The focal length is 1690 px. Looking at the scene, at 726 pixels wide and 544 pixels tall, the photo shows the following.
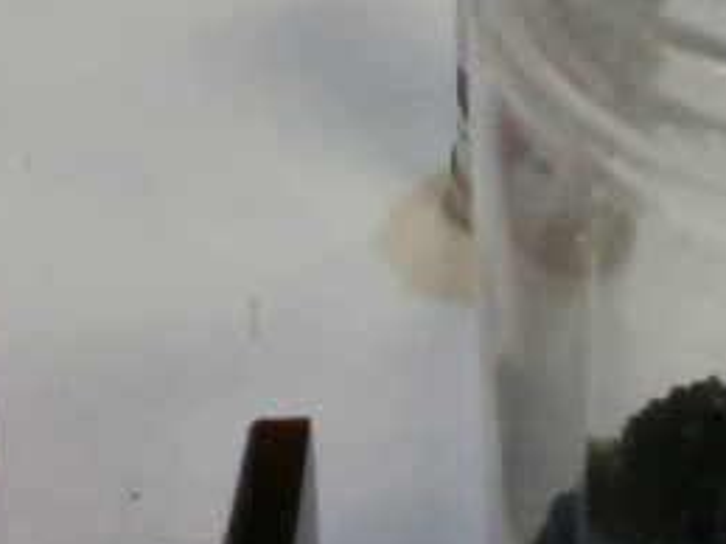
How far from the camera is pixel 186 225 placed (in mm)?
350

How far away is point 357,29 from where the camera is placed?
0.391m

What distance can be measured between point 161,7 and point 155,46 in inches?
0.62

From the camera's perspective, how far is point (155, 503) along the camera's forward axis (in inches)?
11.83

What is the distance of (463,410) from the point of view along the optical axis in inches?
12.18

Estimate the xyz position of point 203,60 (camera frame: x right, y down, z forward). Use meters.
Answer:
(-0.037, -0.049, 0.388)

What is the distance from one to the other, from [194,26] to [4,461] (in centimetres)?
12.9

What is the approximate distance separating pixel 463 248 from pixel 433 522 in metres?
0.067

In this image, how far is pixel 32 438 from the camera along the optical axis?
0.314 meters

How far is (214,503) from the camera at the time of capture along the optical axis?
0.299 metres

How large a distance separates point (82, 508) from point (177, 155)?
9.3 centimetres

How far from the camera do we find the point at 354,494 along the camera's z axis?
29.8 centimetres

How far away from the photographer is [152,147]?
1.208 ft

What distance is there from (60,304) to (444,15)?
11.7 cm

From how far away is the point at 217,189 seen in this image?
356 millimetres

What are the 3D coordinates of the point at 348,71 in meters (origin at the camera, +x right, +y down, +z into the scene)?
(-0.003, -0.045, 0.381)

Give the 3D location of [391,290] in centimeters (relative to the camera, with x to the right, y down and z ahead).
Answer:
(0.5, 0.4, 33.2)
